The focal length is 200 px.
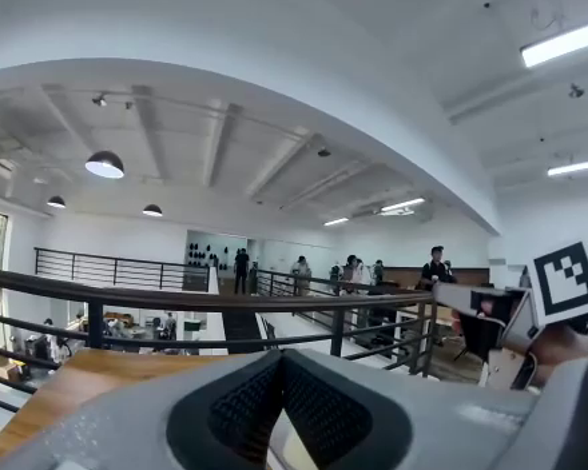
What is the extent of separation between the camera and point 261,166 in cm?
546.0

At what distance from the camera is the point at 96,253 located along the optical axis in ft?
16.012

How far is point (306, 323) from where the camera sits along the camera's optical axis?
386.4 centimetres

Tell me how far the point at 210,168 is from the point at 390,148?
496.0 cm

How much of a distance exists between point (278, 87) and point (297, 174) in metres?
4.444

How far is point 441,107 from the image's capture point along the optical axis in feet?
8.232

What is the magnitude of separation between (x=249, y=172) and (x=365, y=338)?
5.191 metres

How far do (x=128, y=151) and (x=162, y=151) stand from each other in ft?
2.915

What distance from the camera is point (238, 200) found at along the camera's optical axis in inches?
280.74

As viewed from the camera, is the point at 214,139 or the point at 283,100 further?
the point at 214,139

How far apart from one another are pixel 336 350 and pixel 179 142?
525.3cm

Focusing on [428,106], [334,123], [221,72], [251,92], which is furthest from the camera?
[428,106]

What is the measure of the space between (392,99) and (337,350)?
233.8cm

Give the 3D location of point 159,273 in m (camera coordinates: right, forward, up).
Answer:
(-4.449, 5.865, -1.214)

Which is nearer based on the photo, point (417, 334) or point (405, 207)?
point (417, 334)

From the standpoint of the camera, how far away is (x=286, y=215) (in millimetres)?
7751

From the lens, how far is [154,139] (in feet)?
13.195

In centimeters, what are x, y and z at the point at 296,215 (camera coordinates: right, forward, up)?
(7.7, 778.2, 75.0)

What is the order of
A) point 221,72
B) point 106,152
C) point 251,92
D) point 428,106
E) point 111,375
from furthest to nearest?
point 428,106 > point 106,152 > point 251,92 > point 221,72 > point 111,375

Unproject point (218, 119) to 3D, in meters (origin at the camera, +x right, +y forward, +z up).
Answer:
(-1.396, 3.446, 2.209)

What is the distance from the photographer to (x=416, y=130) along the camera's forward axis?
191.8 cm

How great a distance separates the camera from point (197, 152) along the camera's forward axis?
4.786 m

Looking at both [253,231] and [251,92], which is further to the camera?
[253,231]
